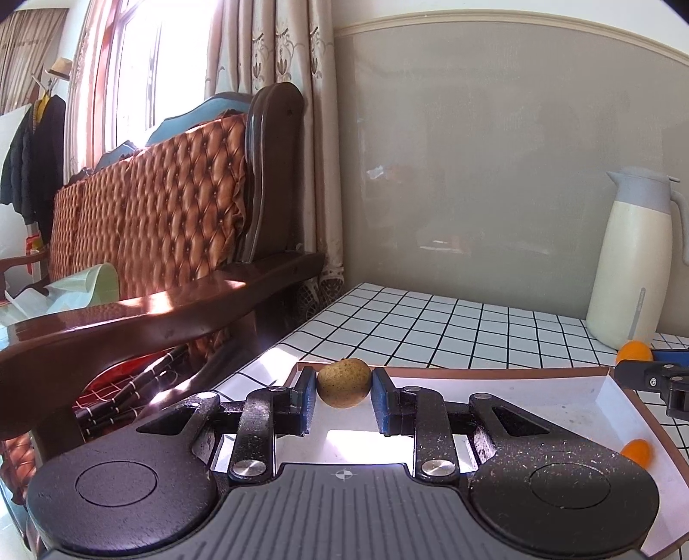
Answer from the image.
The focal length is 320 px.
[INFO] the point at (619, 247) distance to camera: 12.9 in.
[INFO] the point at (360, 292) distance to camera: 23.1 in.
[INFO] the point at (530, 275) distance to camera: 20.1 in.
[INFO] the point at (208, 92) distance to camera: 23.7 in.
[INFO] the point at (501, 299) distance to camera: 21.6 in.
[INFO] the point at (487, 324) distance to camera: 18.0 in.
